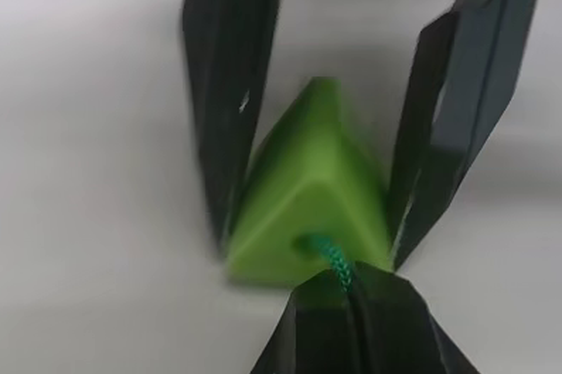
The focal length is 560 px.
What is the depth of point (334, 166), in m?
0.104
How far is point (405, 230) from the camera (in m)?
0.110
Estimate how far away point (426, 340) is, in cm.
7.0
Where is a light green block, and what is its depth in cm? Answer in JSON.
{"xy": [316, 184], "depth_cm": 10.1}
